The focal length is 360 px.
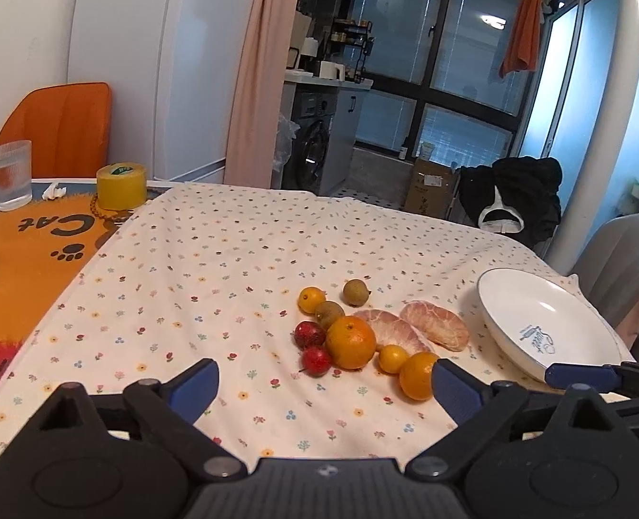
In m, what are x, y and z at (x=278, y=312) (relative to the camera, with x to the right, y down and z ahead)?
(-0.038, 0.049, 0.326)

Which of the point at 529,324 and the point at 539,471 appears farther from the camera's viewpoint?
the point at 529,324

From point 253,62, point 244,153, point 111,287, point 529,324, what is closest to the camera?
point 111,287

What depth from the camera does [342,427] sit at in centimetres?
22.8

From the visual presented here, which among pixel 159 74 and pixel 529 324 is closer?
pixel 529 324

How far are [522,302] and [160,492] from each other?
457 millimetres

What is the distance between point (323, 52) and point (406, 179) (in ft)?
4.135

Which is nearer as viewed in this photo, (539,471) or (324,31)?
(539,471)

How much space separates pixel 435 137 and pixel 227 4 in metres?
2.205

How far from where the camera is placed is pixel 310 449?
208 millimetres

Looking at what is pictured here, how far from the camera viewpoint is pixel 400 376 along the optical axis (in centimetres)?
25.9

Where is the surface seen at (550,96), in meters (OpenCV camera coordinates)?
(1.432, -1.049, 1.706)

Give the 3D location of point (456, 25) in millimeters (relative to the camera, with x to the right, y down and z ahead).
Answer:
(1065, -1874, 2202)

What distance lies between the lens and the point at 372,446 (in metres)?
0.218

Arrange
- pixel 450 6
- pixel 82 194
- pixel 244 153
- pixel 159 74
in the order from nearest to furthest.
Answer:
pixel 82 194 → pixel 159 74 → pixel 244 153 → pixel 450 6

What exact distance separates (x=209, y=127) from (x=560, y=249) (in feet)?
4.585

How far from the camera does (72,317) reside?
25.8 cm

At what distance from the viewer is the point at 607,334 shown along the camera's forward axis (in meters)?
0.329

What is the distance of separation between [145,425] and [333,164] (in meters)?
2.532

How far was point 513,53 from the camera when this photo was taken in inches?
65.73

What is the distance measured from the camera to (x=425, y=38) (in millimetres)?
2363

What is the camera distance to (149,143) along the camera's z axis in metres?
0.914

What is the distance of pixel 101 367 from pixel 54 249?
0.222 m
